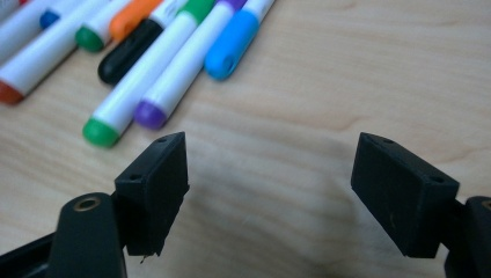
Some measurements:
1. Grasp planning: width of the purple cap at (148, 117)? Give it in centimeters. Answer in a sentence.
Side to side, the width of the purple cap at (148, 117) is about 1.4 cm.
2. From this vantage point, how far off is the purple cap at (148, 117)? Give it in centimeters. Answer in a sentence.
Looking through the camera, the purple cap at (148, 117) is about 11.8 cm away.
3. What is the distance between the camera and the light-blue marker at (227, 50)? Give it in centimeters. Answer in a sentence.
From where the picture was taken, the light-blue marker at (227, 50) is about 13.4 cm away.
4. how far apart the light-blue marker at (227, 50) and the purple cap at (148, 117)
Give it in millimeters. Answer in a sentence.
The Euclidean distance from the light-blue marker at (227, 50) to the purple cap at (148, 117) measures 54 mm.
